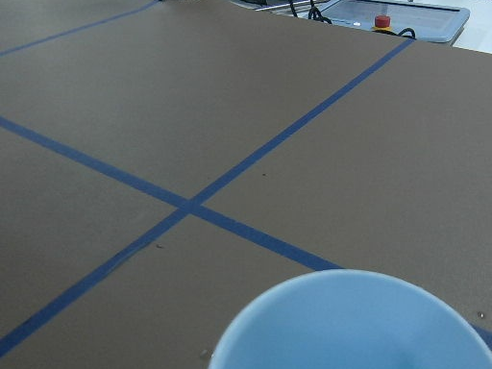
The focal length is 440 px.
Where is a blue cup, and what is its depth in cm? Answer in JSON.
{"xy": [338, 347], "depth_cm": 18.4}
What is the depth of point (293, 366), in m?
0.182
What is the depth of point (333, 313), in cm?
17.9
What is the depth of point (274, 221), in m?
0.289
